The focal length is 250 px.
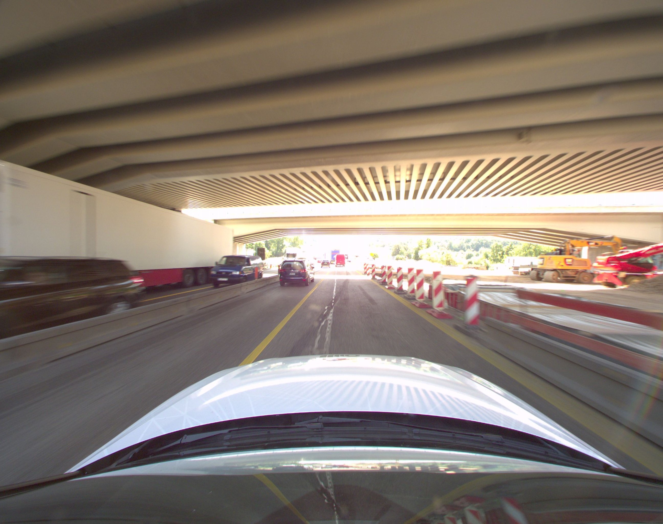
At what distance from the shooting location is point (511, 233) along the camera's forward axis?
1302 inches

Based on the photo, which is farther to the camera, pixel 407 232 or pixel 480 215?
pixel 407 232

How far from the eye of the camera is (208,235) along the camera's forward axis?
630 inches

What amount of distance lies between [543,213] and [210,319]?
31.2 m

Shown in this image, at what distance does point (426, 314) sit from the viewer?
699 cm

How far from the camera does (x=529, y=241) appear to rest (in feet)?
112

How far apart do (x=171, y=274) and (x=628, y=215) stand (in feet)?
127

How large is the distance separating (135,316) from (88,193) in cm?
589

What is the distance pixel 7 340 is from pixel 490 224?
32.3m

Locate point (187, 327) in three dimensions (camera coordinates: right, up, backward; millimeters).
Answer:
(-3462, -1545, -5791)

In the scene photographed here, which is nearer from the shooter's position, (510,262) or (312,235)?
(312,235)

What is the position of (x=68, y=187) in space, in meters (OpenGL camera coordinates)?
(-8.29, 2.22, -7.70)

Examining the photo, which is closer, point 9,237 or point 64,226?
point 9,237

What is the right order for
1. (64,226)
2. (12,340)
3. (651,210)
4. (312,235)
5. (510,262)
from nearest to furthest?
(12,340) → (64,226) → (651,210) → (312,235) → (510,262)

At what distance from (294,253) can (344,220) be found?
22.8 meters

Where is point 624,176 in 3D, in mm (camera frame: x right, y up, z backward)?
(17525, 5027, -15065)

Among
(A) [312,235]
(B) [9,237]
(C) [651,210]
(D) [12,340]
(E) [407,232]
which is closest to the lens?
(D) [12,340]

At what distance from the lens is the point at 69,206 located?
769 centimetres

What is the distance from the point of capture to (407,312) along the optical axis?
7.46m

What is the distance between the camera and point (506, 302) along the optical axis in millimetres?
7445

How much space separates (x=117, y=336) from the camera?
4.91 metres

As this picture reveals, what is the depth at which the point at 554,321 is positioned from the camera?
493cm

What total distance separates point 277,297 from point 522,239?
123ft
